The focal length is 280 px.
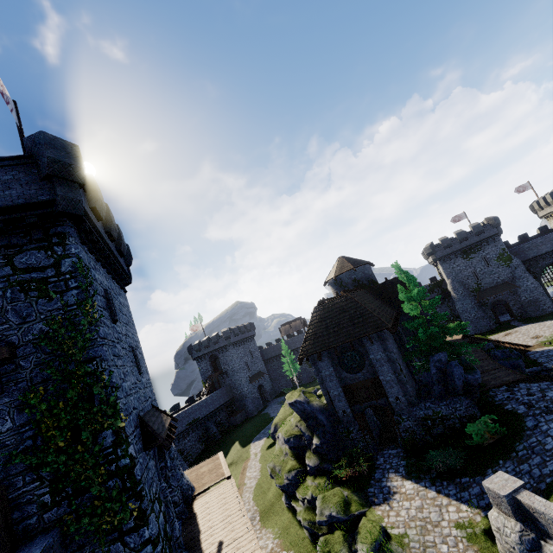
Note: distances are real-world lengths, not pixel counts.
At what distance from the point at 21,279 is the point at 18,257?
83 centimetres

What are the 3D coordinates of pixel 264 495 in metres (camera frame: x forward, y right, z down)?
(23.48, -0.99, 18.60)

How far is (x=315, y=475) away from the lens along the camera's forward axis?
18188 millimetres

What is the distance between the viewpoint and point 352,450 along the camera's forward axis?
17641 millimetres

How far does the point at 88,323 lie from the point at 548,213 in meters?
68.5

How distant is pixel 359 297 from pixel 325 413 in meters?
9.21

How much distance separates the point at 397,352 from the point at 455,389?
3891 mm

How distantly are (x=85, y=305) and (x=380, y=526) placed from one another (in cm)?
1637

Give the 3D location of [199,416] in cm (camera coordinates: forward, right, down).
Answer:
(4625, -1294, 2349)

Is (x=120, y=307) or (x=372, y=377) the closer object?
(x=120, y=307)

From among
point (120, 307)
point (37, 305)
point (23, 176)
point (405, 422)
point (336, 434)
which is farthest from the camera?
point (336, 434)

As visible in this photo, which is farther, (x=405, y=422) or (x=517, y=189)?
(x=517, y=189)

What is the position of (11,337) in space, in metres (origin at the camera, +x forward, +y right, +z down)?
(9.10, -8.72, 2.01)

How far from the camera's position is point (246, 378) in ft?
184

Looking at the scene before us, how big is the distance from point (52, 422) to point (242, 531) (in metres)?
8.51

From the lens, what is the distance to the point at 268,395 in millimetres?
59469

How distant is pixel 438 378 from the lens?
1764cm

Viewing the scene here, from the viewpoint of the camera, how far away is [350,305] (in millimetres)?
20781

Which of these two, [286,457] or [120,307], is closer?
[120,307]

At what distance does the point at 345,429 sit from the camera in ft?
64.0

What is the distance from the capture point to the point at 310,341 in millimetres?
21125

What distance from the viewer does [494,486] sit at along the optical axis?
1038 cm

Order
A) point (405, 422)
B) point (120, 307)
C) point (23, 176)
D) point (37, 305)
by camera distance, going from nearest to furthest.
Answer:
point (37, 305)
point (23, 176)
point (120, 307)
point (405, 422)
